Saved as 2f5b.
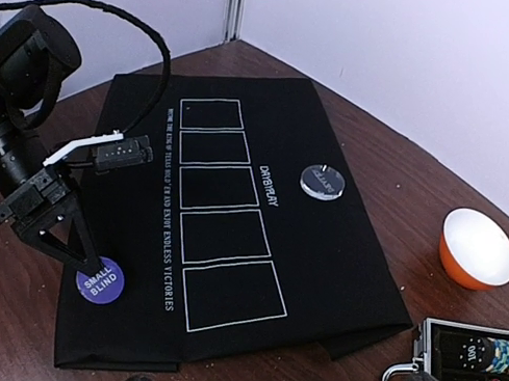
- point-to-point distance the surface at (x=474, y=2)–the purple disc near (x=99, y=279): 0.614m
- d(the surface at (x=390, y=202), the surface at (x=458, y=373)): 0.254m
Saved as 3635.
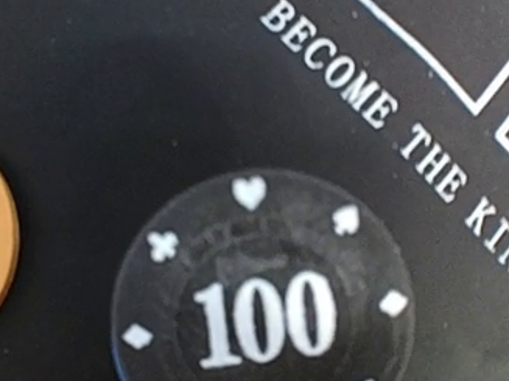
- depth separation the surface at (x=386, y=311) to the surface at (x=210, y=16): 0.045m
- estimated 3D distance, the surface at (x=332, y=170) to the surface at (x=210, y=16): 0.041m
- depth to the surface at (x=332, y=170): 0.105m
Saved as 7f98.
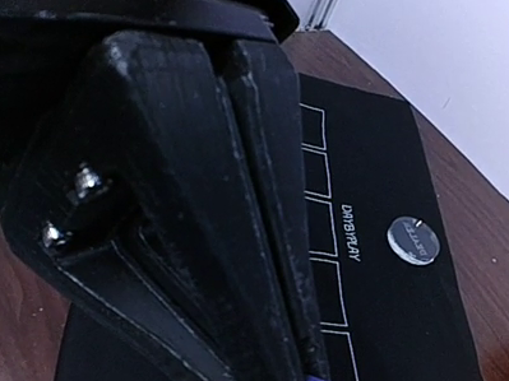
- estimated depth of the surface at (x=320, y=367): 0.080m
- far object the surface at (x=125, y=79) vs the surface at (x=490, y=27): The surface at (x=490, y=27)
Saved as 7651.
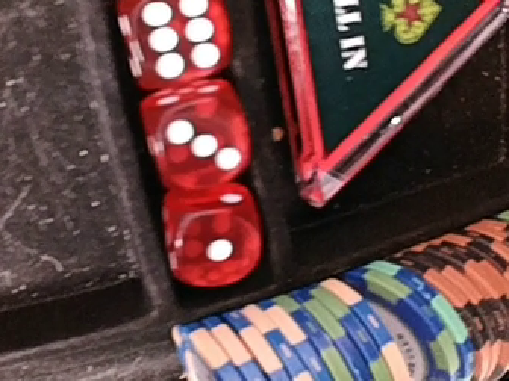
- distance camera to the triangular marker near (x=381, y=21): 0.095m
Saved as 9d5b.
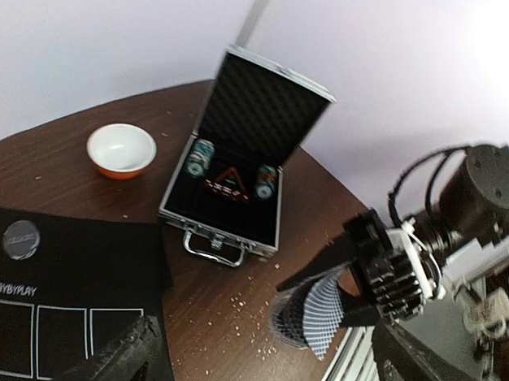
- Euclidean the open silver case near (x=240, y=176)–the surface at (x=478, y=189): 0.450m
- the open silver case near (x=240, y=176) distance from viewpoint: 0.555m
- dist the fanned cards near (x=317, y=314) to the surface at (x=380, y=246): 0.077m
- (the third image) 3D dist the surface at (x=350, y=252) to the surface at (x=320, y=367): 0.342m
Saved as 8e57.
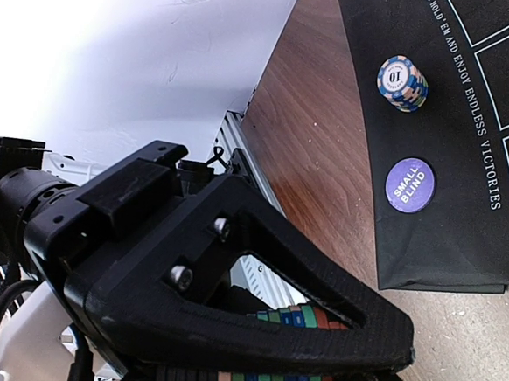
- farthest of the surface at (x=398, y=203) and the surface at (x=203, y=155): The surface at (x=203, y=155)
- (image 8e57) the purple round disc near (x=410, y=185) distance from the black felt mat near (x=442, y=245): 0.058m
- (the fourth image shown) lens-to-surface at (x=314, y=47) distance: 0.093m
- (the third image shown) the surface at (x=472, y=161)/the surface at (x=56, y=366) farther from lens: The surface at (x=472, y=161)
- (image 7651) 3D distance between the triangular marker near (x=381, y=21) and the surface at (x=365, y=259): 0.049m
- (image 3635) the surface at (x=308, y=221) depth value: 0.063m
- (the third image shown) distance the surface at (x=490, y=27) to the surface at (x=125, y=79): 0.631m
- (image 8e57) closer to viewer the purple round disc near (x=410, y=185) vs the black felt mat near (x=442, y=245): The black felt mat
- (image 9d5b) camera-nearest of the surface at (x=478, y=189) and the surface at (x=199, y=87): The surface at (x=478, y=189)
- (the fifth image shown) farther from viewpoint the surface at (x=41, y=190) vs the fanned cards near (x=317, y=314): The surface at (x=41, y=190)
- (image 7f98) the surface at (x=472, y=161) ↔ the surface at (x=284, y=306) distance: 0.628m
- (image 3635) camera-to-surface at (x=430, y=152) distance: 0.106m
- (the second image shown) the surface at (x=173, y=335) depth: 0.062m
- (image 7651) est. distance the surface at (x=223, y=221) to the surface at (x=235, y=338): 0.022m
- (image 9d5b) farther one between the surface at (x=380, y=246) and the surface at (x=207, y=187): The surface at (x=207, y=187)
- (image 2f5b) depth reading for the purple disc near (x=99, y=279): 0.308m
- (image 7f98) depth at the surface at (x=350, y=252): 0.412m
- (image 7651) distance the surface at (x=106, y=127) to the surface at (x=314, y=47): 0.041m
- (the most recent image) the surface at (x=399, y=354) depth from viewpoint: 0.061m
